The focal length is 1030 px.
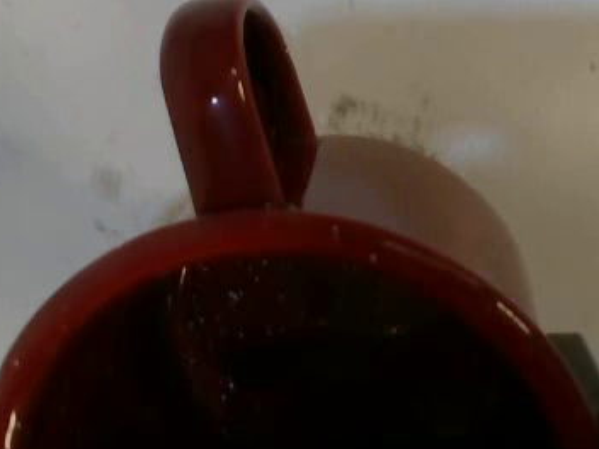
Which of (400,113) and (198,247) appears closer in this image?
(198,247)

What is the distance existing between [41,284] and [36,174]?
32 mm

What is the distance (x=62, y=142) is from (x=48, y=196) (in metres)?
0.016

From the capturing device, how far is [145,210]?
289 mm

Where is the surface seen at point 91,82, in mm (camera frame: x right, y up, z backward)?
(-57, 39, -285)

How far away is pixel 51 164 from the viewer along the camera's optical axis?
0.960 ft

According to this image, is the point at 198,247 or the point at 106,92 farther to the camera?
the point at 106,92

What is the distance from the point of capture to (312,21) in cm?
26.8

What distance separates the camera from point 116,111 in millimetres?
285

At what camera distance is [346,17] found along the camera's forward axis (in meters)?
0.265

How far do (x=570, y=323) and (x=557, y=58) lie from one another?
69mm

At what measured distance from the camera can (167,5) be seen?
10.86 inches

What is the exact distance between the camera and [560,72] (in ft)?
0.837

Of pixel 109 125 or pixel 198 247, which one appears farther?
pixel 109 125

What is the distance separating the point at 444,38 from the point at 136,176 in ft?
0.304

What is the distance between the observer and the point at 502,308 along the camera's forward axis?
5.00 inches

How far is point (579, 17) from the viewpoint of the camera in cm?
25.1

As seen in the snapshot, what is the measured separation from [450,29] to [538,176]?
0.044 meters

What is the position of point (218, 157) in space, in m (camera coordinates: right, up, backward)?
(-0.011, 0.009, -0.136)

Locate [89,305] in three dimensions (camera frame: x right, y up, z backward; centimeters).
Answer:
(-2.6, -1.0, -13.2)

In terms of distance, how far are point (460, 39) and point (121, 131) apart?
96mm
